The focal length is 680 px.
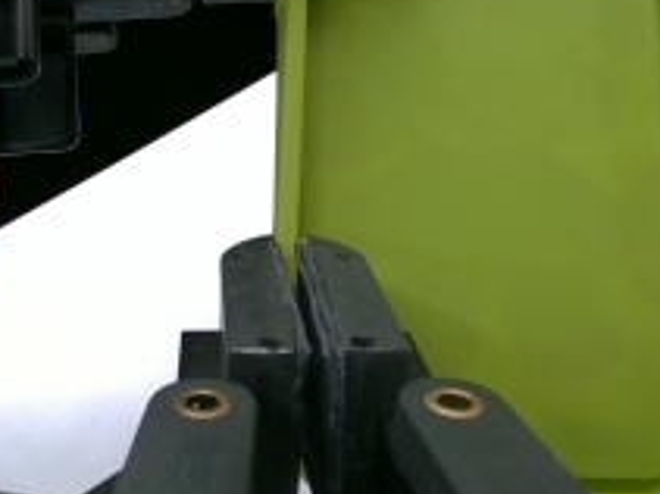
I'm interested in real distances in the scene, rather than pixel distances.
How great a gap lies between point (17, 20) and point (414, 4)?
99 millimetres

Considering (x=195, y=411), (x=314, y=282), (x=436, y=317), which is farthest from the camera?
(x=436, y=317)

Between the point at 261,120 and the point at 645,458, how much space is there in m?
0.368

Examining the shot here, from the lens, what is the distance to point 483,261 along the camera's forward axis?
0.154 meters

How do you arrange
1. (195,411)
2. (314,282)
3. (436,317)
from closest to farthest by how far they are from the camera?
(195,411), (314,282), (436,317)

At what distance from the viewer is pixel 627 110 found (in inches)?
6.47

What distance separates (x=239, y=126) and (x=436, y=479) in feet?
1.370

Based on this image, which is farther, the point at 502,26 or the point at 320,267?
the point at 502,26

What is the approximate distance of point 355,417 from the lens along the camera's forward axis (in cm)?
9.1

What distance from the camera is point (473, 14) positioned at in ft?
0.528

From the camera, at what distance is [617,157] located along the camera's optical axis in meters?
0.162

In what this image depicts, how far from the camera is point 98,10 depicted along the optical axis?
0.140 m

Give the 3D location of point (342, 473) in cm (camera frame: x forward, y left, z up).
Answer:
(9.2, -0.1, -3.1)

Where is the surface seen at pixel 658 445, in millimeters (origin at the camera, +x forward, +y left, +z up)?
(148, -65, -40)

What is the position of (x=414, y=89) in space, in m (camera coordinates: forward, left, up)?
(0.156, -0.018, 0.035)

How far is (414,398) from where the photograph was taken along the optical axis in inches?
3.38

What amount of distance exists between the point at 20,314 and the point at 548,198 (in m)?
0.262

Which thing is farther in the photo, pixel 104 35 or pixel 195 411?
pixel 104 35

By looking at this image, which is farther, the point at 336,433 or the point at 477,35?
the point at 477,35

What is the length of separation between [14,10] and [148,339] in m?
0.208

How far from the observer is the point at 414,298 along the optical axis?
14.9cm

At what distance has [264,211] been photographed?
0.352 m

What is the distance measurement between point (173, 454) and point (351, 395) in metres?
0.027
